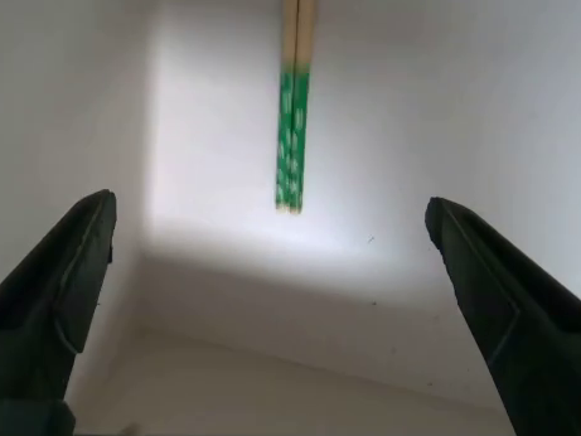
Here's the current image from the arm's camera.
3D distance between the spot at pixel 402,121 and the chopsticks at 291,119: 5.5 cm.
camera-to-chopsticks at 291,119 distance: 21.4 cm.
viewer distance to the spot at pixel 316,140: 21.8 cm.
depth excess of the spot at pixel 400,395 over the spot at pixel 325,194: 3.5 cm.
